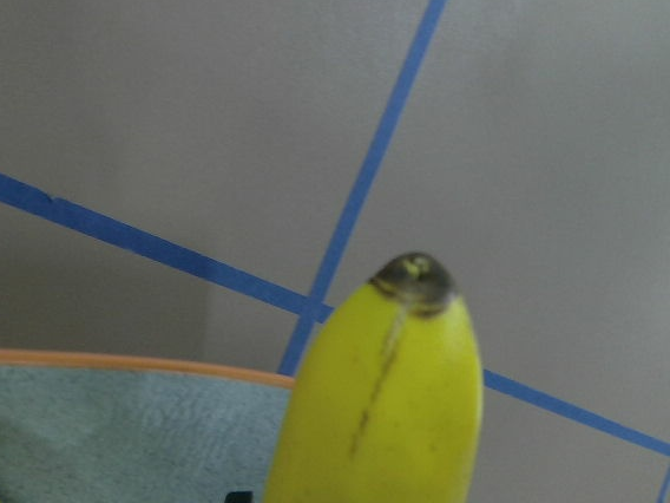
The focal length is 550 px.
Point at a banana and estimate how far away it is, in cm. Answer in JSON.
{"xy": [382, 420], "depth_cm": 13.0}
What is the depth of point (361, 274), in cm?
29.6
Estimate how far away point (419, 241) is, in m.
0.311
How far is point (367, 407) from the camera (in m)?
0.131
